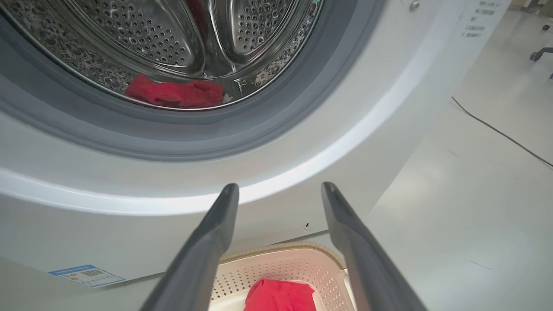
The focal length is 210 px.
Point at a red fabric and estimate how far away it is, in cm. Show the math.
Position in the image: (196, 94)
Opposite edges: (127, 88), (222, 97)
Size in the image = √((222 − 127)² + (97 − 88)²) = 95 px
Real size ≈ 10.9 cm
Depth = focal length × real size ÷ size in the image = 210 × 10.9 ÷ 95 = 24.1 cm
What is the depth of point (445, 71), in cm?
20.3
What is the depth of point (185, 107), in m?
0.250
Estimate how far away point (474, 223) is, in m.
0.501
